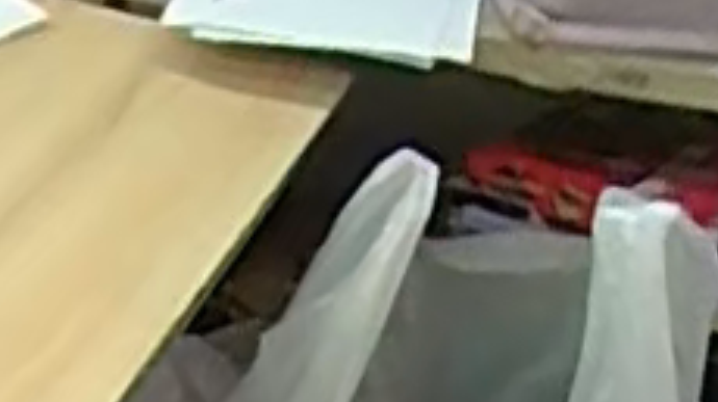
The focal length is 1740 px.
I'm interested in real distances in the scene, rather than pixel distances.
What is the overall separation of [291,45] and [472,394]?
40.1 cm

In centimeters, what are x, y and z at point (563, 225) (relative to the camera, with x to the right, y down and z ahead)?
(17.4, 2.1, 149.2)

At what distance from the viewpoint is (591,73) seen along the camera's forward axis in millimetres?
1349

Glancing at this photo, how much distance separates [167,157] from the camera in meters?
1.193

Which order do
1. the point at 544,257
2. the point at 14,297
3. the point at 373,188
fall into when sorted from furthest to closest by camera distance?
the point at 544,257 > the point at 373,188 > the point at 14,297

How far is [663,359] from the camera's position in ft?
4.196

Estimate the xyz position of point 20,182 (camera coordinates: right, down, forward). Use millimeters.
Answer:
(-231, -13, 1181)

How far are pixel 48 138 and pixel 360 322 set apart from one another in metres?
0.260

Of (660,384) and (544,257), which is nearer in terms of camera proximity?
(660,384)

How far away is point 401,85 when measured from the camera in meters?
1.467

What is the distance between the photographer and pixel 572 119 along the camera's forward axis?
1.534m

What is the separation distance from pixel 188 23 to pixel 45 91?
0.421ft

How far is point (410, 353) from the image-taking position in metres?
1.528

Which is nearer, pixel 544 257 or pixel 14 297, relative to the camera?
pixel 14 297

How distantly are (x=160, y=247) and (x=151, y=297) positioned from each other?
0.056m

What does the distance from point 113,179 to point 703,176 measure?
571mm

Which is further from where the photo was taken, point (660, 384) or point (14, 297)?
point (660, 384)

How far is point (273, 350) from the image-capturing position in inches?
53.39

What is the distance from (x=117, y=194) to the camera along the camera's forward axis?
116.0cm

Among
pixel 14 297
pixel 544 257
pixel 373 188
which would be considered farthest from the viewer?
pixel 544 257

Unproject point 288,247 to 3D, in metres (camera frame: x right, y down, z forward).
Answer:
(-0.065, 0.043, 1.601)

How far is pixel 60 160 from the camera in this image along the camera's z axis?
3.979ft

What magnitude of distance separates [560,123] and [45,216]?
56.1cm
